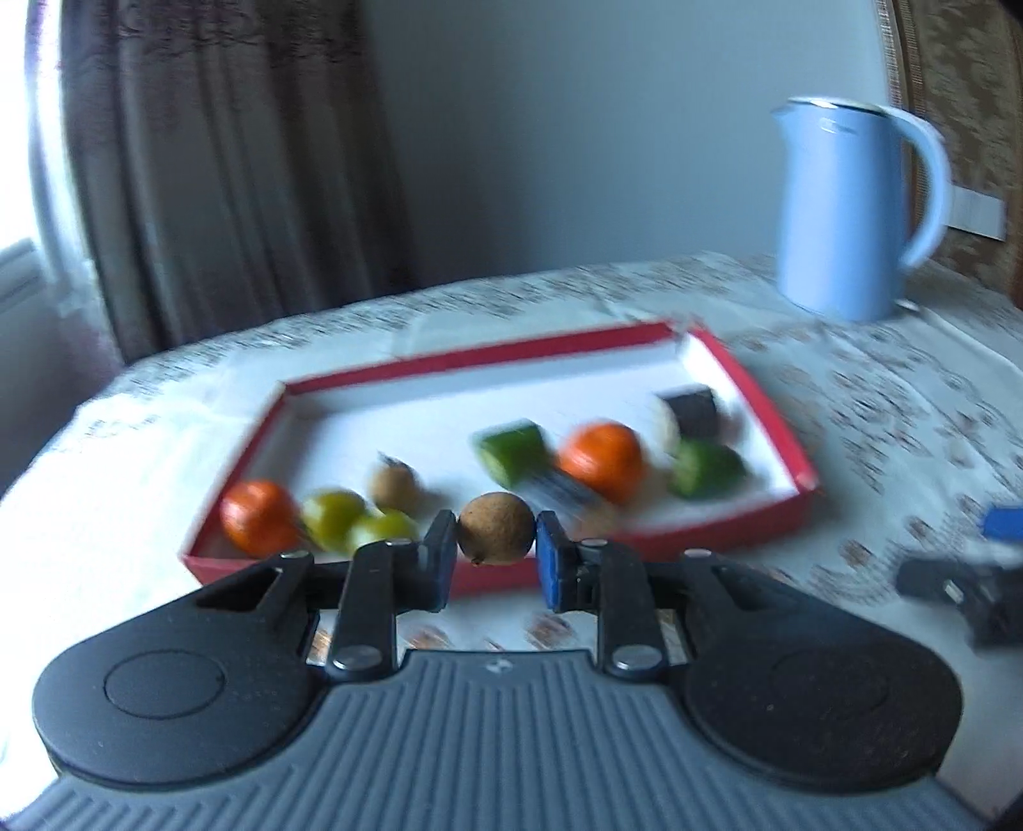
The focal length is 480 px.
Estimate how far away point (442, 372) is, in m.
0.35
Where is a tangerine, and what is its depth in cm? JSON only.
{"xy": [601, 459], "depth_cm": 22.5}
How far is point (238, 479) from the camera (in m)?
0.27
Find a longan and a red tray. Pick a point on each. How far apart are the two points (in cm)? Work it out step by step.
Longan: pixel (495, 529), depth ≈ 14.0 cm
Red tray: pixel (777, 422), depth ≈ 22.3 cm
Gap in the image plane ≈ 15.1 cm
Depth gap = 22.3 - 14.0 = 8.3 cm
Distance = √(gap in the image plane² + depth gap²) = √(15.1² + 8.3²) = 17.2 cm
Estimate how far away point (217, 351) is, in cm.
53.3
